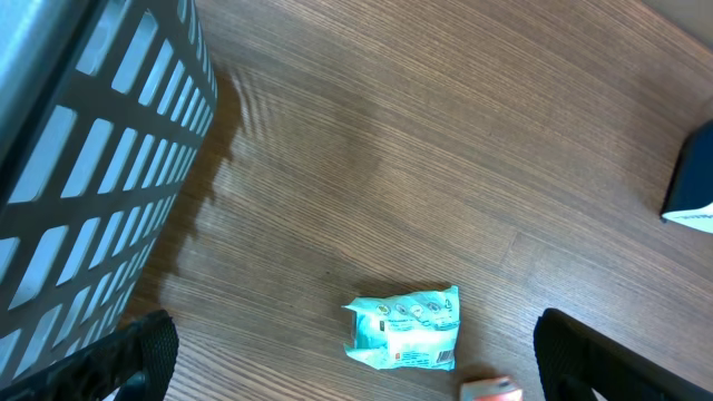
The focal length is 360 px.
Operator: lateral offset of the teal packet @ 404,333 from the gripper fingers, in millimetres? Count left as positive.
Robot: -41
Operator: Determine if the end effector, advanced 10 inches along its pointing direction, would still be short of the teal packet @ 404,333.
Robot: Nope.
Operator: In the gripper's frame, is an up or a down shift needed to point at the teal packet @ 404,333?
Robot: down
